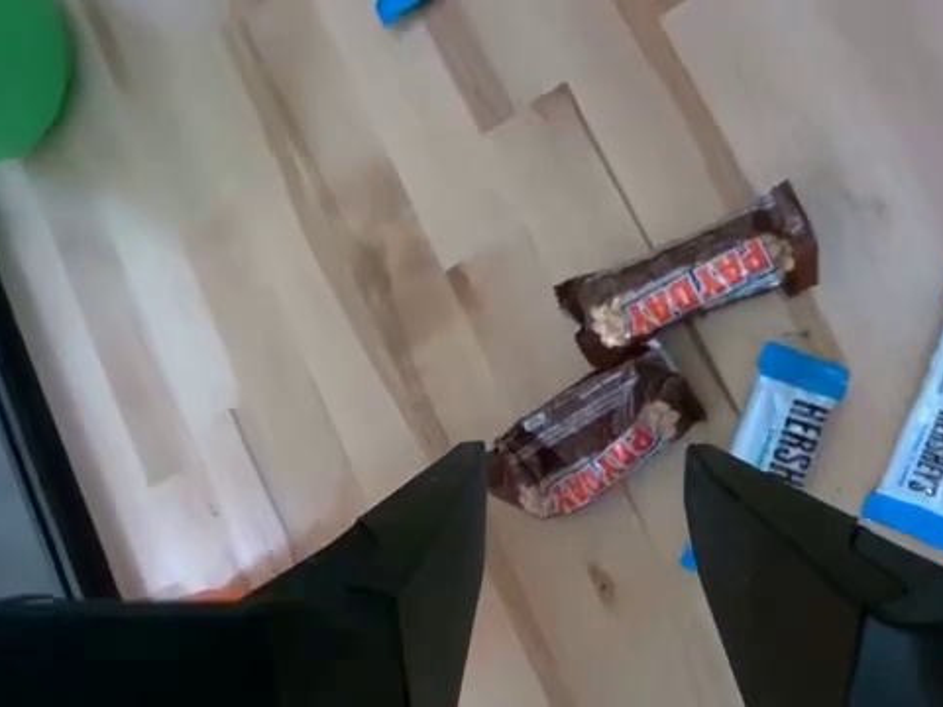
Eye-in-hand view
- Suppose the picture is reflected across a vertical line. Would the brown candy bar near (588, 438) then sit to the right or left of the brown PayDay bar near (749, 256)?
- right
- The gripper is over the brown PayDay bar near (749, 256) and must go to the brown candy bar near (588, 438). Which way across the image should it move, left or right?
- left
